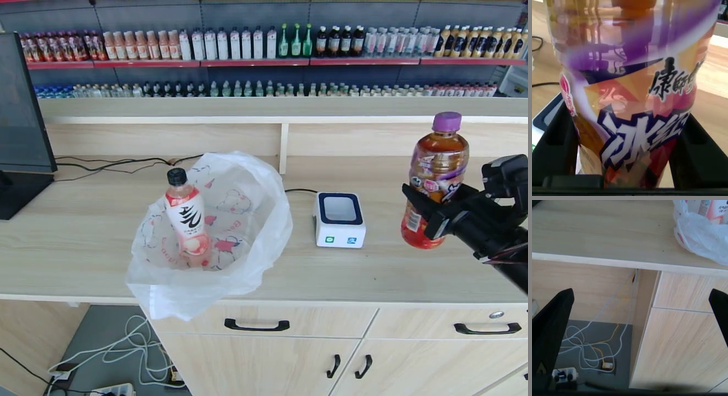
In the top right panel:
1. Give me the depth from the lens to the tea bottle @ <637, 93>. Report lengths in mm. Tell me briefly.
Approximately 63mm.
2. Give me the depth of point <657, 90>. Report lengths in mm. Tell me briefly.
Approximately 65mm.
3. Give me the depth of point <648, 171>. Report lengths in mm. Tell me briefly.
Approximately 89mm.
